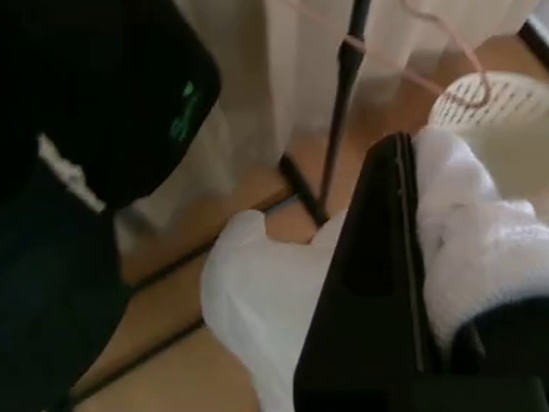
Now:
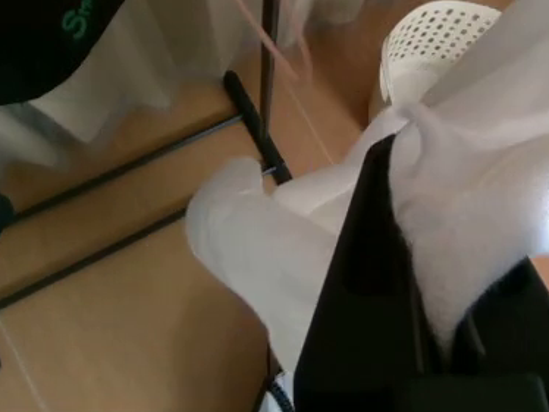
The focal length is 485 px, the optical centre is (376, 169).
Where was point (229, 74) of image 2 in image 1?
[285, 156]
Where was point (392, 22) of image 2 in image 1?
[432, 97]
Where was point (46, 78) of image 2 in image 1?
[157, 176]
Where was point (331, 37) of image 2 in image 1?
[372, 115]
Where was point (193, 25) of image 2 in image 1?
[256, 118]
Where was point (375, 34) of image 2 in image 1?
[411, 108]
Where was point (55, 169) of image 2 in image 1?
[135, 257]
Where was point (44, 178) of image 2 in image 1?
[126, 266]
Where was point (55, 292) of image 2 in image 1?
[138, 374]
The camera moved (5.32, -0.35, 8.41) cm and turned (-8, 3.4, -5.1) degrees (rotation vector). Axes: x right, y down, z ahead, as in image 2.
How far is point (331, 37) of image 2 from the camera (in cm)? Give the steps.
In image 1: (372, 115)
Lens distortion: small
With the camera's turn undone = (372, 115) rotated by (8, -3.4, 5.1) degrees = (351, 43)
Shift in x = 351 - 331 = 20 px
Pixels from centre = 351 - 376 = -25 px
Depth = (focal length * move right - pixels from centre * move ahead) / shift = (485 * 5.32 - (-25) * 8.41) / 20 = (2580.2 - (-210.25)) / 20 = 2790.45 / 20 = 139.5 cm
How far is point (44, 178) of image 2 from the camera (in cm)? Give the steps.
In image 1: (126, 266)
Lens distortion: small
With the camera's turn undone = (126, 266) rotated by (8, -3.4, 5.1) degrees = (88, 175)
Shift in x = 88 - 44 = 44 px
Pixels from centre = 88 - 376 = -288 px
Depth = (focal length * move right - pixels from centre * move ahead) / shift = (485 * 5.32 - (-288) * 8.41) / 44 = (2580.2 - (-2422.08)) / 44 = 5002.28 / 44 = 113.7 cm
